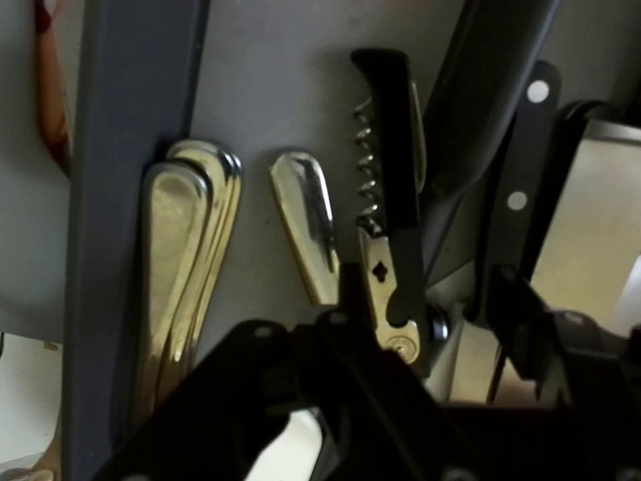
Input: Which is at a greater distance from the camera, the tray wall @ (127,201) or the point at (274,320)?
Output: the point at (274,320)
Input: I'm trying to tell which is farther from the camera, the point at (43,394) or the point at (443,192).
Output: the point at (43,394)
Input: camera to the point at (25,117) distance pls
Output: 17.5 cm
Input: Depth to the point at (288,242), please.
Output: 19.6 cm
